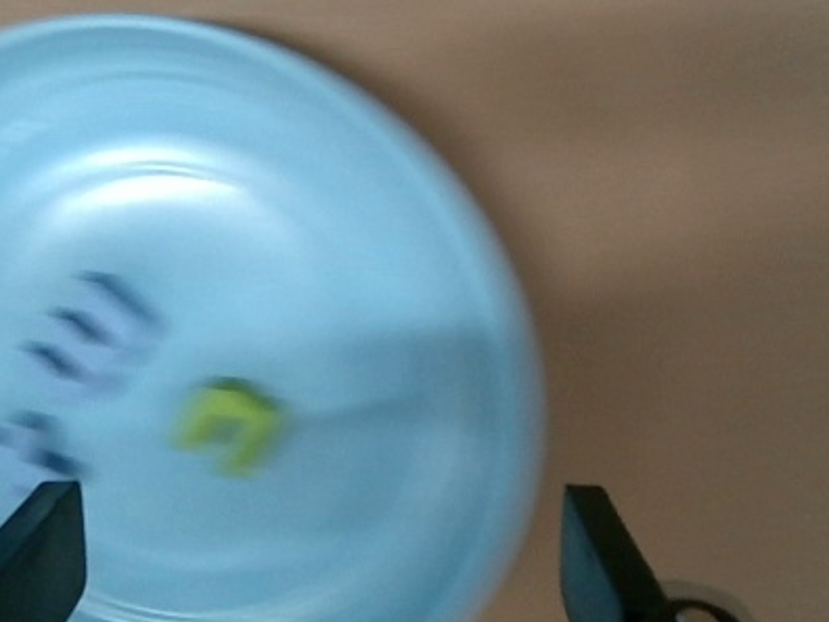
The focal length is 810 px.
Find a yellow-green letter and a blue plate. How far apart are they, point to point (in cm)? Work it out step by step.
Yellow-green letter: pixel (233, 421), depth ~ 22.4 cm
Blue plate: pixel (388, 235), depth ~ 21.0 cm
Gap across the image ~ 6.7 cm
Depth gap = 22.4 - 21.0 = 1.4 cm
Total distance = sqrt(gap across the image**2 + depth gap**2) = sqrt(6.7**2 + 1.4**2) = 6.8 cm
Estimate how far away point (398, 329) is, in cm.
21.6
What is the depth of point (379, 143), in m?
0.191
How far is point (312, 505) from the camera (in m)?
0.230
